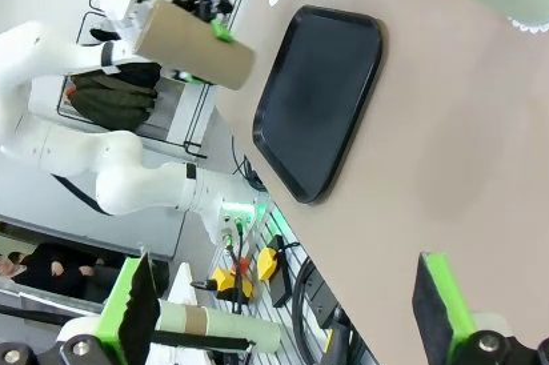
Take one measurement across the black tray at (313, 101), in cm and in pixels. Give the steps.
Real size ≈ 26.5 cm
Edges: (282, 182), (346, 12)
Apparent size = √((346 - 282)² + (182 - 12)²) = 182 px
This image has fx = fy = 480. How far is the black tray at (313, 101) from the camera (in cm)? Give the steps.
Depth = focal length · real size / apparent size = 480 · 26.5 / 182 = 69.9 cm
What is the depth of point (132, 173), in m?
1.06
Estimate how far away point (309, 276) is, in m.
0.84
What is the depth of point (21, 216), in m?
4.27
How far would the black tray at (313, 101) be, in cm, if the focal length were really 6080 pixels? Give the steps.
Depth = focal length · real size / apparent size = 6080 · 26.5 / 182 = 885.3 cm
